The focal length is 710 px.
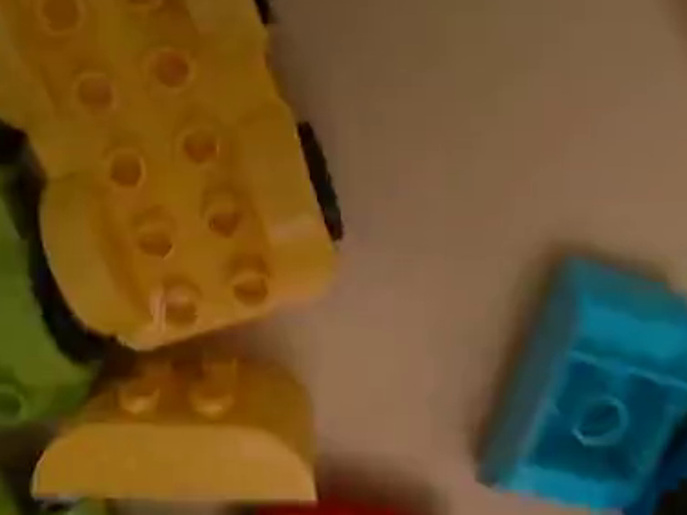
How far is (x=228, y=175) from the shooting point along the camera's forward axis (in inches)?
6.25

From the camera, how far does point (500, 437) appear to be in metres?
0.193

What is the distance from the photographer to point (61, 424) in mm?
185

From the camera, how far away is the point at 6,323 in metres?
0.161

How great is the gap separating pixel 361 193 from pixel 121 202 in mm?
61

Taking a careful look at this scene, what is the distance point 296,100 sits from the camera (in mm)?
178

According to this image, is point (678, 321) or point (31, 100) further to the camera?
point (678, 321)

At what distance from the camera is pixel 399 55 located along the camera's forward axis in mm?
177

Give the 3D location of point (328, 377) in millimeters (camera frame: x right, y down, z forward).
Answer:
(-4, 34, 200)

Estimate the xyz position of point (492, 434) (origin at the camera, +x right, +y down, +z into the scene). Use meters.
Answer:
(0.041, 0.049, 0.198)

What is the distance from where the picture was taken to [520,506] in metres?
0.217

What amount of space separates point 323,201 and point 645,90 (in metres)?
0.088

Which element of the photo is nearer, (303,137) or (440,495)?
(303,137)

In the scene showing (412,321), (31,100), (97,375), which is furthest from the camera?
(412,321)

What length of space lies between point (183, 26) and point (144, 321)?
0.066 metres

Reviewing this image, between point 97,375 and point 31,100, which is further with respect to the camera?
point 97,375

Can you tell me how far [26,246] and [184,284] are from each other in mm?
38

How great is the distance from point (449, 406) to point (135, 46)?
0.128m

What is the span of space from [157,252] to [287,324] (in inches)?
1.87

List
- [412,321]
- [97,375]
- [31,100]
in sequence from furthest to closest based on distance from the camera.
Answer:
[412,321]
[97,375]
[31,100]

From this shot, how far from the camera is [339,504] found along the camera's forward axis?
193 mm

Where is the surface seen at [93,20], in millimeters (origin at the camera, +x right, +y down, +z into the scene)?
(-52, -50, 147)

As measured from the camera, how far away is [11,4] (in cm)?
14.1
